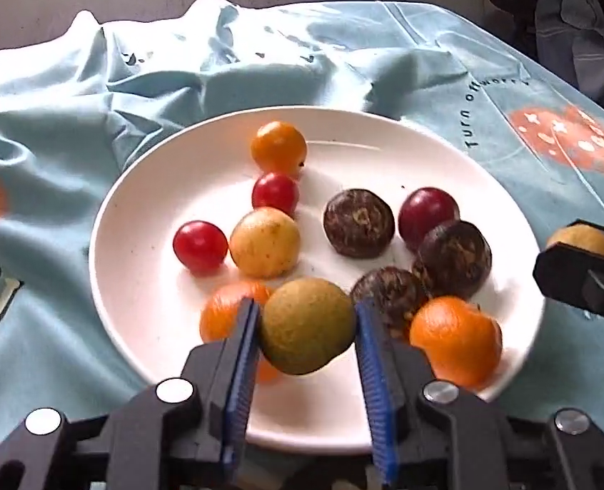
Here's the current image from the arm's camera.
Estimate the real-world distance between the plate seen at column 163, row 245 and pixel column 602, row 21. 50.5 in or so.
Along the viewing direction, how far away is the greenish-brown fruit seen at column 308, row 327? Approximately 4.4 in.
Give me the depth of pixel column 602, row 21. Depth: 35.4 in.
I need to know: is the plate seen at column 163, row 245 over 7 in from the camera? Yes.
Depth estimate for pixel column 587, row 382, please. Close to 8.0 in.
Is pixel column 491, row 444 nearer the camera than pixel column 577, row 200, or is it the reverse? Pixel column 491, row 444 is closer to the camera.
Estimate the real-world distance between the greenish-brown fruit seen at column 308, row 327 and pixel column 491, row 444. Around 2.2 in.
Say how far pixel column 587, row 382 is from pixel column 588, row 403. Somewhere around 0.5 in.
